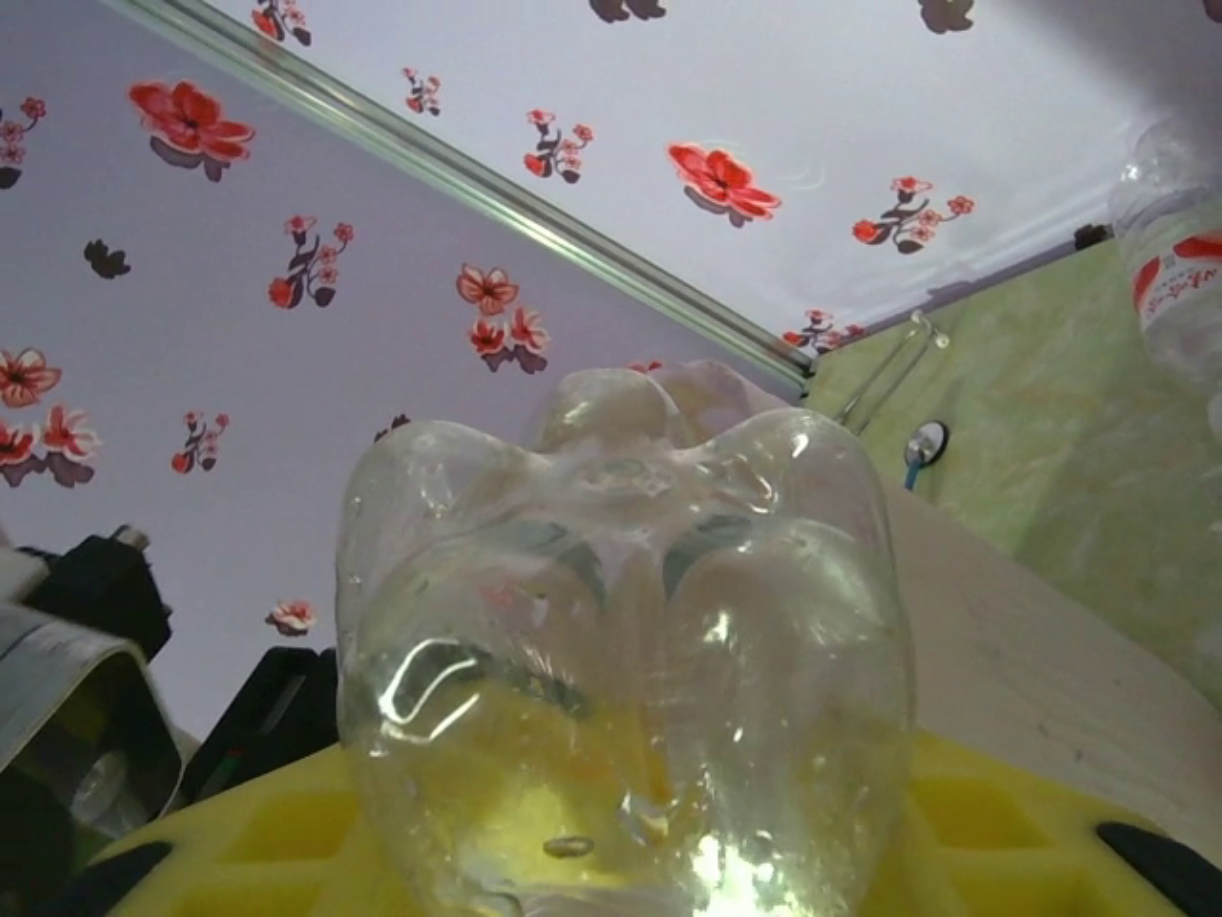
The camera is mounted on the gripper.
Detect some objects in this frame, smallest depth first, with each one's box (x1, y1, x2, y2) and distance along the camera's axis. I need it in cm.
1. black plastic part: [179, 648, 338, 802], 15.0 cm
2. black plastic part: [1073, 224, 1113, 252], 58.4 cm
3. metal wall hook: [832, 309, 951, 436], 78.2 cm

